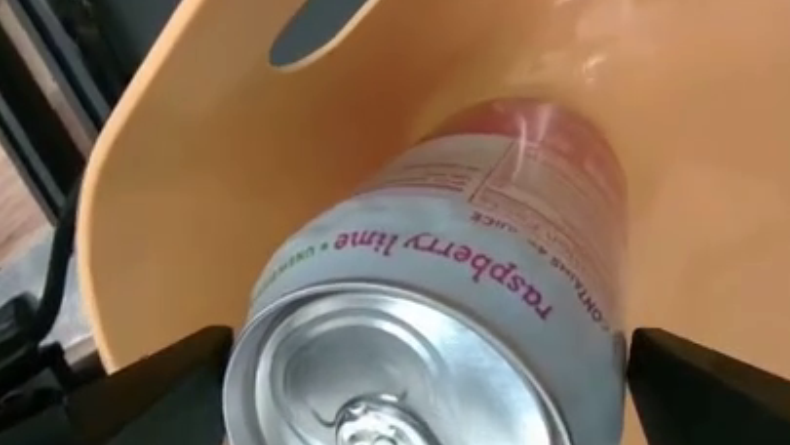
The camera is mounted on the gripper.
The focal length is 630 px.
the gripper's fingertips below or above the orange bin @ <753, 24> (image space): below
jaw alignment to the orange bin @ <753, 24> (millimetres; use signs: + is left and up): [-89, 55]
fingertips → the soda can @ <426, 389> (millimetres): 19
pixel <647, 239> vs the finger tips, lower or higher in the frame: higher
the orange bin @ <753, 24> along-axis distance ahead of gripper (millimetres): 78
